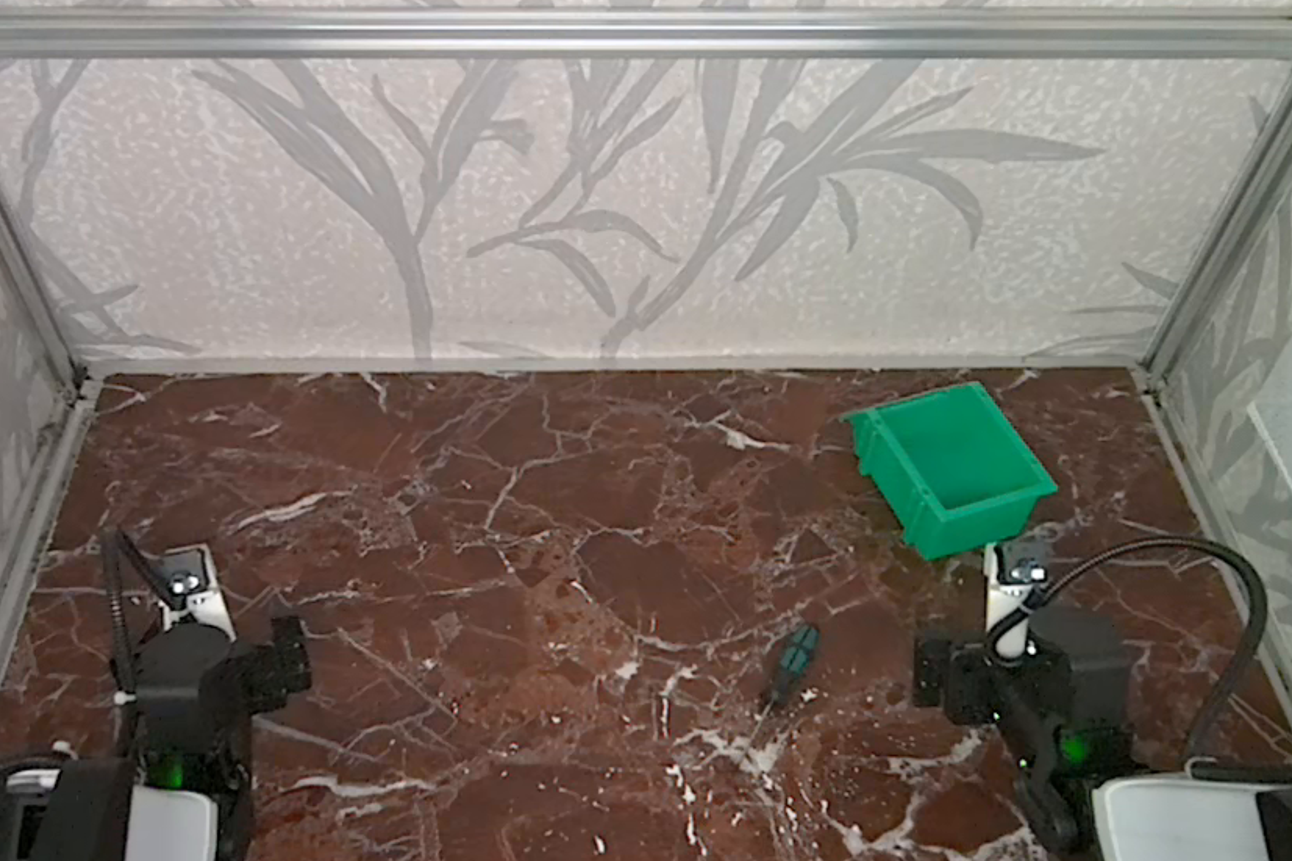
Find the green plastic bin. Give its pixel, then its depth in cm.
(949, 468), 105.2 cm
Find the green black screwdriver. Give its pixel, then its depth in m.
(803, 650), 0.997 m
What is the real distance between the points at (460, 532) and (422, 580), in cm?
6.6
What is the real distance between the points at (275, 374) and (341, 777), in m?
0.486
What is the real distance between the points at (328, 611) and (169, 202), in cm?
43.0
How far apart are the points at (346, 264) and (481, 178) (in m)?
0.177
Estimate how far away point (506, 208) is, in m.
1.133
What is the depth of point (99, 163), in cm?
107.6
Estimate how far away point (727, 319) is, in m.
1.241
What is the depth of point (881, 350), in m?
1.279
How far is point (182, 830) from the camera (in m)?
0.652
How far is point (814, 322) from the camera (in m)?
1.248
